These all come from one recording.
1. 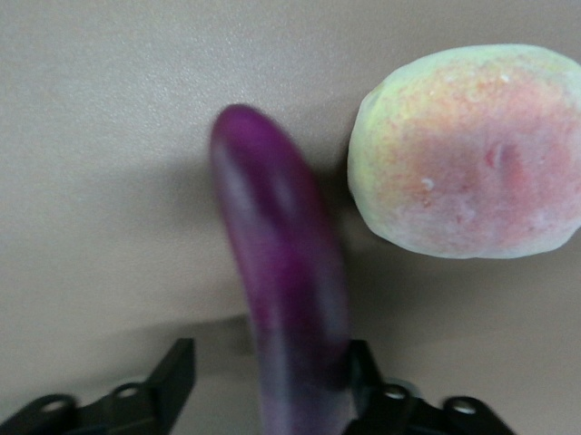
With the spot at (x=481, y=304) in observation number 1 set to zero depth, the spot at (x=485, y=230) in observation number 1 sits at -5.8 cm.
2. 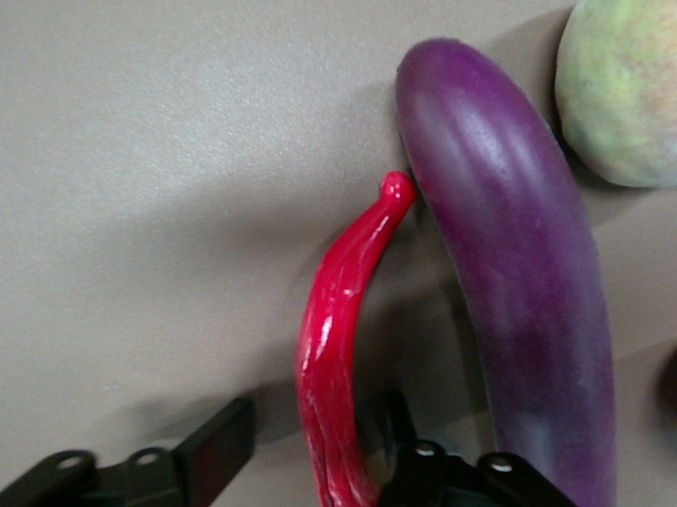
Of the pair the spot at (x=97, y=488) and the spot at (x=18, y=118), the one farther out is the spot at (x=18, y=118).
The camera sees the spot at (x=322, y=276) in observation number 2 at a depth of 12.7 cm.
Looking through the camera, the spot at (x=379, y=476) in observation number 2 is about 15.5 cm away.
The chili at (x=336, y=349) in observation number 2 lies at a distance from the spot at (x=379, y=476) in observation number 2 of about 6.8 cm.
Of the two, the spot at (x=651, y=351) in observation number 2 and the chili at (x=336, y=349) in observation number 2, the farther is the spot at (x=651, y=351) in observation number 2.
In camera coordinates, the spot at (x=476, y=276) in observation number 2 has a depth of 11.9 cm.
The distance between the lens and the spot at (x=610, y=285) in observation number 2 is 15.2 cm.
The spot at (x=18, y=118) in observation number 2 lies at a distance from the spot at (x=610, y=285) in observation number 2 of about 20.5 cm.
